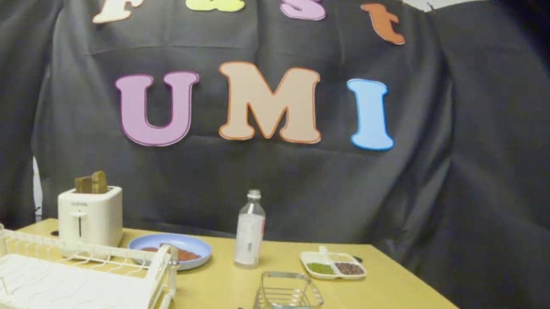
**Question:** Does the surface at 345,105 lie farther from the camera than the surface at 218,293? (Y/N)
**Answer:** Y

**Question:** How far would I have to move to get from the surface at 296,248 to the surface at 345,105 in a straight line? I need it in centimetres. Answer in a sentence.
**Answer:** The surface at 296,248 and the surface at 345,105 sit about 59.1 cm from each other.

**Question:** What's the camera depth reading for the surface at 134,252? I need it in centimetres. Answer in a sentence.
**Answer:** The surface at 134,252 has a depth from the camera of 38.2 cm.

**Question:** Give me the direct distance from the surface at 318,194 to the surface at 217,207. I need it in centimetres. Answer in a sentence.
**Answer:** From the surface at 318,194 to the surface at 217,207 it is 35.4 cm.

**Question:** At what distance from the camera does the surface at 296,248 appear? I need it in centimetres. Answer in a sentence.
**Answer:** The surface at 296,248 appears at a camera distance of 75.8 cm.

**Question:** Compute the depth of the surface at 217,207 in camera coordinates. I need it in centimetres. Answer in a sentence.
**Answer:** The camera is separated from the surface at 217,207 by 90.5 cm.

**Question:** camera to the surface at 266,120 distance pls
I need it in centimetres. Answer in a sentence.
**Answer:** In camera coordinates, the surface at 266,120 has a depth of 93.6 cm.

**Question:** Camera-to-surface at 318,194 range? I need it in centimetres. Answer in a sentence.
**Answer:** In this image, the depth of the surface at 318,194 is roughly 94.4 cm.

